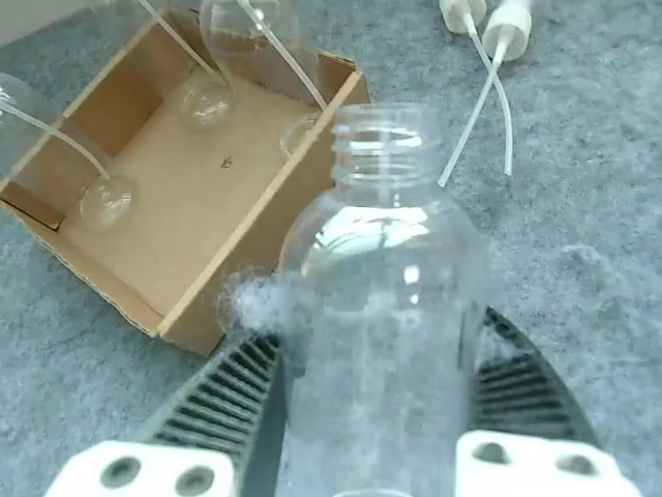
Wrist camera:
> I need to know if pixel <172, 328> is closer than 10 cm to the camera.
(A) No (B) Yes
A
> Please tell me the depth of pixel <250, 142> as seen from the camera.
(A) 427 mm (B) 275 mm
B
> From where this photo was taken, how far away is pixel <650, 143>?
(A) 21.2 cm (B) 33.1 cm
A
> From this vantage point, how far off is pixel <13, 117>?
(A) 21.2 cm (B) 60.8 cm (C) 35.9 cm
A
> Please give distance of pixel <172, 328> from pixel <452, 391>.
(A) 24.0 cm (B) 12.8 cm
B
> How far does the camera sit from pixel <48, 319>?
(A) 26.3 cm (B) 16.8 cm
A
